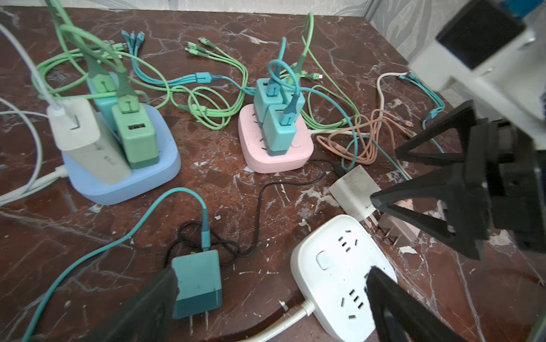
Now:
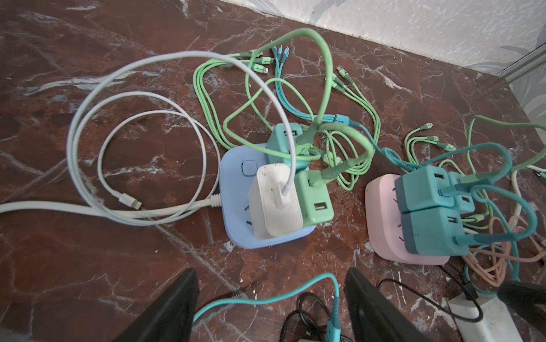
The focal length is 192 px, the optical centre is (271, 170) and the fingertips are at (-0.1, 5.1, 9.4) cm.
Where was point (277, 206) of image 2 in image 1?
[70, 128]
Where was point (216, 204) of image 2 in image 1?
[64, 173]
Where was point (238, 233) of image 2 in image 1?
[85, 186]
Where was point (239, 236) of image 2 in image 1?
[87, 187]
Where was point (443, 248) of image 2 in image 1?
[276, 134]
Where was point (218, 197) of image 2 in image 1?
[63, 166]
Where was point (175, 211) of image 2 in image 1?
[19, 193]
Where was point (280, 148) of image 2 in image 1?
[91, 92]
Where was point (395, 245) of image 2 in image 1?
[258, 154]
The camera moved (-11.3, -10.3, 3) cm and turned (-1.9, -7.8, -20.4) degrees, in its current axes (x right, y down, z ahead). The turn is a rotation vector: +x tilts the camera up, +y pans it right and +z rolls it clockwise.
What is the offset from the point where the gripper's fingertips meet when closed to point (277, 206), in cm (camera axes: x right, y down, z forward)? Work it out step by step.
Same point in image 1: (70, 128)
Lens distortion: small
With the camera's turn undone = (70, 128) rotated by (1.9, 7.8, 20.4) degrees = (140, 70)
Shift in x = 140 - 277 = -137 px
Pixels from centre = 140 - 271 = -131 px
Depth = (focal length * move right - pixels from centre * move ahead) / shift = (192 * (-11.3) - (-131) * 3) / (-137) = (-2169.6 - (-393)) / (-137) = -1776.6 / (-137) = 13.0 cm
Right of the camera = (x - centre x) * depth / focal length = (277 - 271) * 13.0 / 192 = 0.4 cm
Down from the camera = (y - centre y) * depth / focal length = (206 - 170) * 13.0 / 192 = 2.4 cm
Offset = (right, down, depth) - fingertips = (0.4, 2.4, 13.0) - (-0.1, 5.1, 9.4) = (0.5, -2.7, 3.6) cm
Between the fingers? no
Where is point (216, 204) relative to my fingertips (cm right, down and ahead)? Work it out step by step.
Same point in image 1: (64, 173)
Lens distortion: small
With the camera's turn undone = (64, 173) rotated by (1.9, 7.8, 20.4) degrees = (123, 107)
Shift in y = 107 - 204 = -97 px
Pixels from centre = 107 - 170 = -63 px
Depth = (focal length * move down - pixels from centre * move ahead) / shift = (192 * (-10.3) - (-63) * 3) / (-97) = (-1977.6 - (-189)) / (-97) = -1788.6 / (-97) = 18.4 cm
Right of the camera ~ -5.4 cm
Down from the camera ~ 3.1 cm
Offset = (right, down, depth) - fingertips = (-5.4, 3.1, 18.4) - (-0.1, 5.1, 9.4) = (-5.3, -2.0, 9.0) cm
Between the fingers? no
